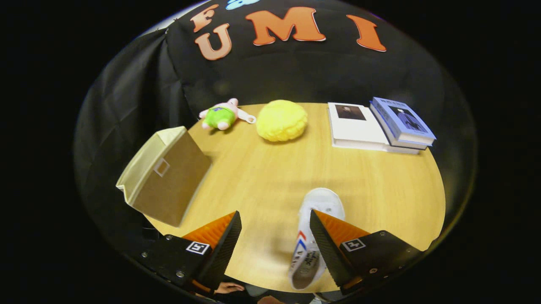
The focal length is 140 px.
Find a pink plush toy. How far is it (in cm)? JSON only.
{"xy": [222, 114], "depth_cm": 49.8}
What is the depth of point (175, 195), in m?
0.273
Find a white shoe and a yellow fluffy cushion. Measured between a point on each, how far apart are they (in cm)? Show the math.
White shoe: pixel (322, 199), depth ~ 23.5 cm
Yellow fluffy cushion: pixel (282, 118), depth ~ 35.8 cm
Difference in the image plane ~ 21.9 cm
Depth difference = 35.8 - 23.5 = 12.3 cm
Straight-line distance = sqrt(difference in the image plane**2 + depth difference**2) = sqrt(21.9**2 + 12.3**2) = 25.1 cm
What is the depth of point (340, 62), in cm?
43.0
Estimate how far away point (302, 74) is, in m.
0.556
